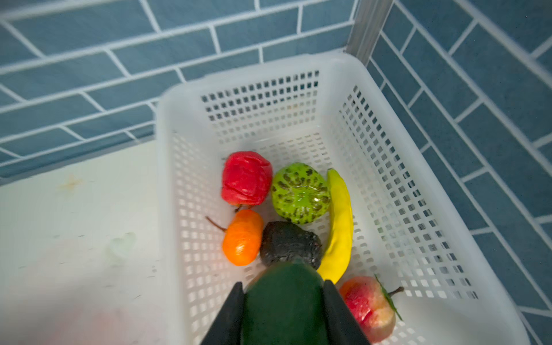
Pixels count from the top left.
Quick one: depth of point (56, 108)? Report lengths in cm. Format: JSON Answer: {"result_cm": 27.1}
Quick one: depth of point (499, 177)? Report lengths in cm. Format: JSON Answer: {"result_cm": 22.6}
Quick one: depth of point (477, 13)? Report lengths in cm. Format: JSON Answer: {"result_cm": 21.0}
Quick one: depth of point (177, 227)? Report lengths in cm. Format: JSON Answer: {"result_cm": 18.4}
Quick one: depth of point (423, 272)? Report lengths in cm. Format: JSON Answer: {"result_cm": 22.6}
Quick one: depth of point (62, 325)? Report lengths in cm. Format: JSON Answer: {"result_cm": 24.5}
